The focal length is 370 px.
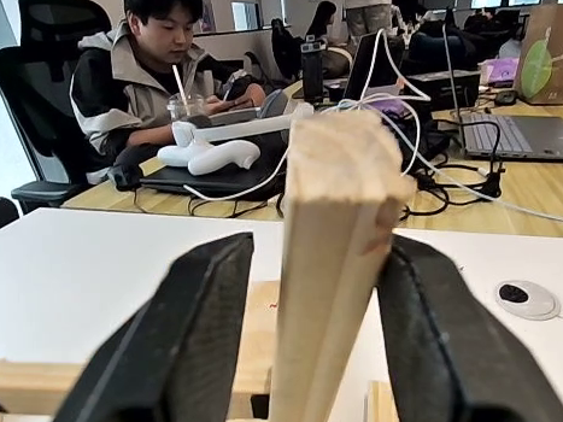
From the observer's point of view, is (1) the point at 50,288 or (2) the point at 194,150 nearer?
(1) the point at 50,288

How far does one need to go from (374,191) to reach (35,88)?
146.6 cm

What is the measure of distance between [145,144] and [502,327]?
1.084 metres

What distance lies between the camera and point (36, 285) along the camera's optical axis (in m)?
0.462

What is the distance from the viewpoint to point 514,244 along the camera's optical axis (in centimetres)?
42.2

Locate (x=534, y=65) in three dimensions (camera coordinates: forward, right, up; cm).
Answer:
(105.0, 75.8, 43.6)

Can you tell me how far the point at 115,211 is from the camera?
654mm

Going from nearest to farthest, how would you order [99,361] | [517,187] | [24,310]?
[99,361]
[24,310]
[517,187]

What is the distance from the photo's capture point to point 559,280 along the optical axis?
1.173 ft

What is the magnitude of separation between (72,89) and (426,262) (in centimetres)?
127.0

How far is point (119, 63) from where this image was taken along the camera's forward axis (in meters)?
1.121

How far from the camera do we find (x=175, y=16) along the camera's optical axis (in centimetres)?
110.8

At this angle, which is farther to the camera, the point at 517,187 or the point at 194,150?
the point at 194,150

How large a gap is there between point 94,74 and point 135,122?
166 millimetres

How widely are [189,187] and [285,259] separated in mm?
613

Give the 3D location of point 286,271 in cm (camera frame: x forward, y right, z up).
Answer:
(8.5, 0.1, -1.4)

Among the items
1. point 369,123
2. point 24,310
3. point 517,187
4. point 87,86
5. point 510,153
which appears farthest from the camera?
point 87,86

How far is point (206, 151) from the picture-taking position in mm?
689

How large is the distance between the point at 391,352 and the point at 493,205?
54.7cm

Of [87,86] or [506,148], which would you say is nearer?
[506,148]

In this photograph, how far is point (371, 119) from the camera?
0.297ft

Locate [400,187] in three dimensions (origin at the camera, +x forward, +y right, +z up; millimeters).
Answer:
(72, 24, 5)

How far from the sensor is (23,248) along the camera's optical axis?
54.8 centimetres
